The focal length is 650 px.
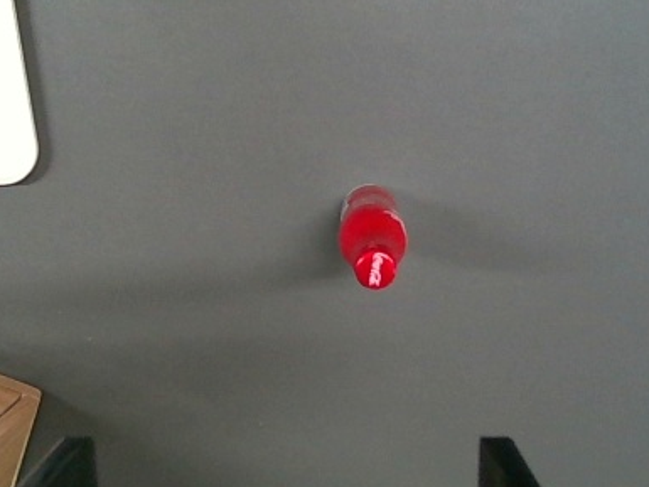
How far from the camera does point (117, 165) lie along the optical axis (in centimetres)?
60.6

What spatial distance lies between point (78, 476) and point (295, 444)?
1.852ft

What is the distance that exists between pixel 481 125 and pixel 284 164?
7.23 inches

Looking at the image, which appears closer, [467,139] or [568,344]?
[467,139]

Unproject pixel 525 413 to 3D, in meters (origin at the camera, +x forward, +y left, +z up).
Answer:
(0.661, -0.202, -0.172)

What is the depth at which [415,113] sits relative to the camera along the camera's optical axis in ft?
1.93

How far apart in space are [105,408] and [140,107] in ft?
1.02

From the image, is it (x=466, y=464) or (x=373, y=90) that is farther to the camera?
(x=466, y=464)

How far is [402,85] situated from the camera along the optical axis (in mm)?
581

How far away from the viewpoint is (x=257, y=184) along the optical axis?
23.90 inches

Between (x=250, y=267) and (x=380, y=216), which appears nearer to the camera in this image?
(x=380, y=216)

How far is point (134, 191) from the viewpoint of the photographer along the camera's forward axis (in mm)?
612

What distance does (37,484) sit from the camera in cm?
12.2

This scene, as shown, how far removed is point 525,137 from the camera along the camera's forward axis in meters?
0.59

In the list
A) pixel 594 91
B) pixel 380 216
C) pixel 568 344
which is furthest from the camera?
pixel 568 344

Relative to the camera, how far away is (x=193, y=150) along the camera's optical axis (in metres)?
0.60

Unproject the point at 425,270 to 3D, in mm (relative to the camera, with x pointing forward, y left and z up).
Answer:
(625, -97, -26)

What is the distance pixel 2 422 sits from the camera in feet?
1.99

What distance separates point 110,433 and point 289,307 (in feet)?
0.77

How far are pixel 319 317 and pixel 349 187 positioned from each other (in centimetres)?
13.2

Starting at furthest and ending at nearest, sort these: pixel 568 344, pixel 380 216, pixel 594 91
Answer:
pixel 568 344 > pixel 594 91 > pixel 380 216

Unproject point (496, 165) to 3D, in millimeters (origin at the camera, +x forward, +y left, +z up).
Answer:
(598, -158, 72)

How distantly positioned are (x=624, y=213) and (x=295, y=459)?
0.41 meters
